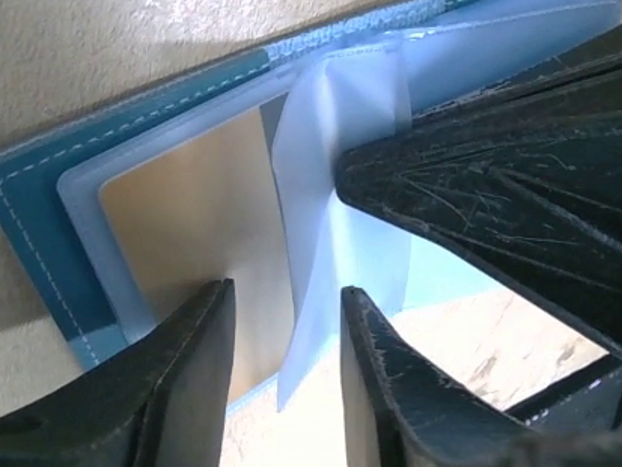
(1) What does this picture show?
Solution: Black gripper parts are around a blue stitched holder with clear plastic sleeves and a tan card, on a pale speckled surface.
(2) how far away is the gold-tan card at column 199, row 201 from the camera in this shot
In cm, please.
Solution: Around 14.1 cm
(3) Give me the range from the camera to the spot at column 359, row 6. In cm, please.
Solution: Around 13.5 cm
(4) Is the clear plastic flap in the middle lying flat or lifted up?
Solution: The clear plastic flap is lifted up and bent.
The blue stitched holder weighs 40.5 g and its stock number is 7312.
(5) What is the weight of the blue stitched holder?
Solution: The blue stitched holder weighs 40.5 g.
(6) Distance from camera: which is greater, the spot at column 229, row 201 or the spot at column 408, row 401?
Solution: The spot at column 229, row 201
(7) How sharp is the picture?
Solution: The picture is a little soft, and the black part at the bottom right is blurry.
